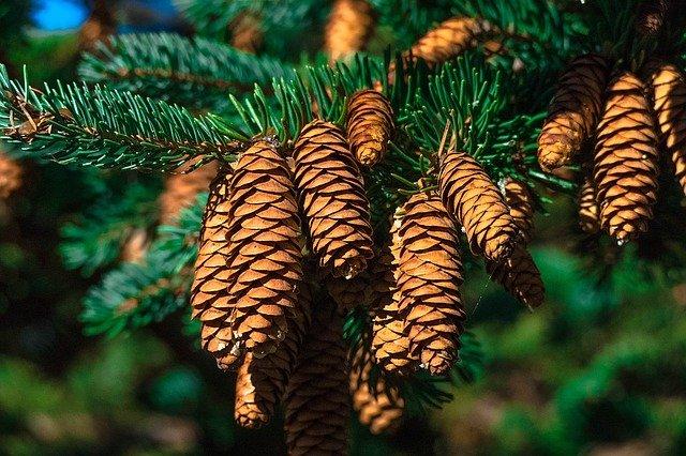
the brown pine cone at pixel [263, 249] distance to camera (centimetres): 50.6
point [285, 304] camera range (centimetres): 50.1
estimated depth of point [506, 274] (centimetres): 54.2
camera-to-point [345, 190] distance (centimetres): 51.8
